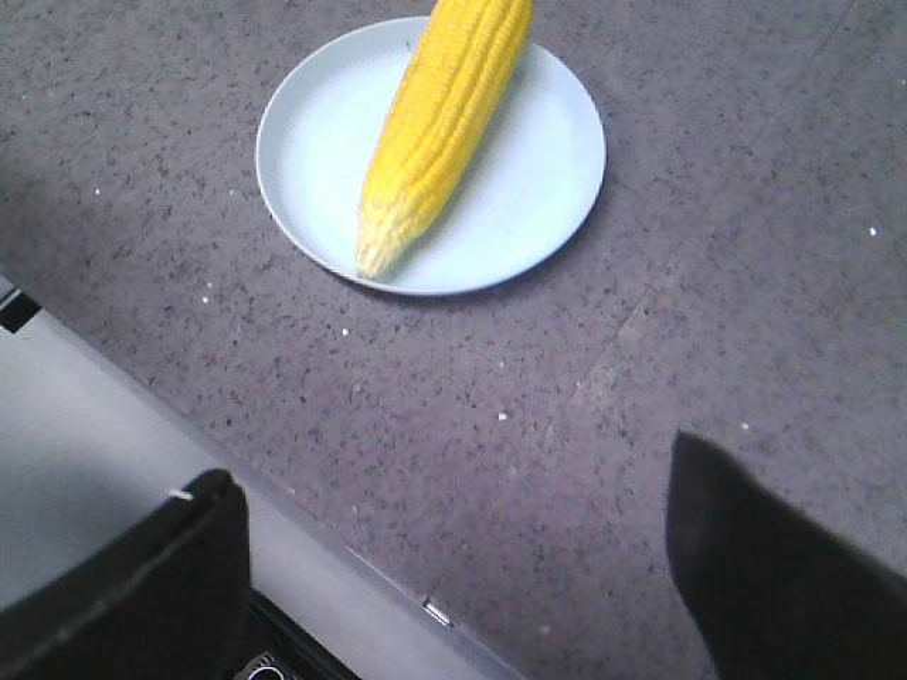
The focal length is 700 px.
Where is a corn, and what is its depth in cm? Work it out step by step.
Location: (464, 60)
Edges: (390, 112), (474, 150)
Apparent size = √((474 - 390)² + (150 - 112)²) = 92 px
Real size ≈ 4.6 cm
Distance from the camera = focal length · real size / apparent size = 700 · 4.6 / 92 = 35.0 cm
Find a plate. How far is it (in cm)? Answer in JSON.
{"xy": [530, 184], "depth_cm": 38.3}
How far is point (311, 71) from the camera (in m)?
0.398
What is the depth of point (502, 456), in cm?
31.9
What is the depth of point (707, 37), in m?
0.437
